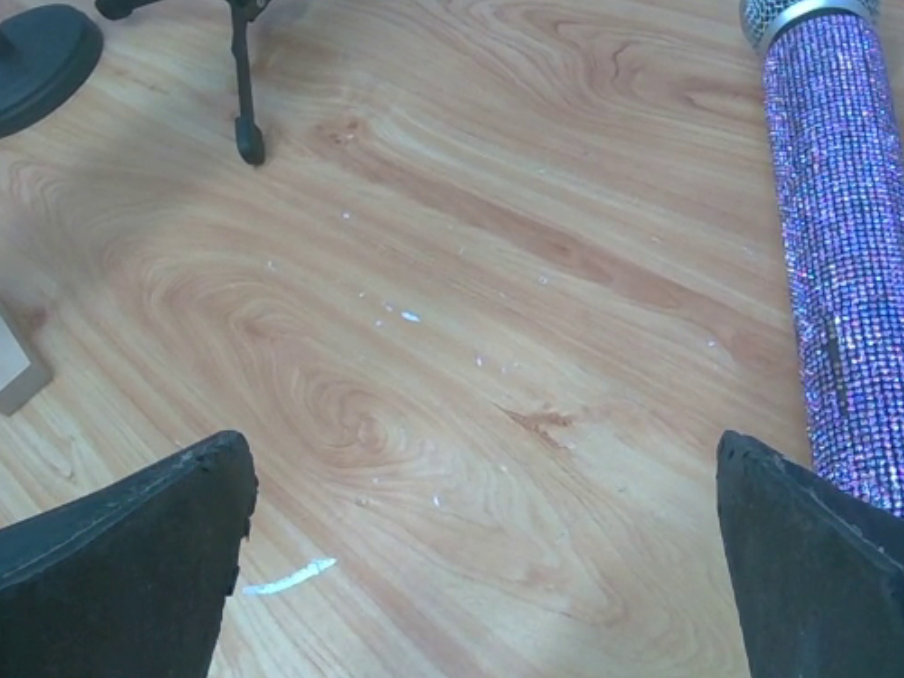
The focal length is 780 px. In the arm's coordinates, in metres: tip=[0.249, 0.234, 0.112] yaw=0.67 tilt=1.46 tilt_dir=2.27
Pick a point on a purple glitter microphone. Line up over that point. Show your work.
Purple glitter microphone: at (863, 317)
Going straight down, the gripper lands at: (583, 600)
Offset right in the picture ≈ 0.089 m
Offset up in the picture ≈ 0.058 m
Picture right, in the arm's axes = (cos(yaw), sin(yaw)) = (cos(0.67), sin(0.67)) = (0.784, 0.621)
Picture up, in the arm's axes = (-sin(yaw), cos(yaw)) = (-0.621, 0.784)
Move = offset right · picture right + offset up · picture up = 0.089 · (0.784, 0.621) + 0.058 · (-0.621, 0.784) = (0.034, 0.101) m
Target = tip + move = (0.249, 0.234) + (0.034, 0.101) = (0.283, 0.335) m
Distance to move = √(0.034² + 0.101²) = 0.107 m
Lined up before the move (within 0.02 m)? 0.107 ≥ 0.02, so no
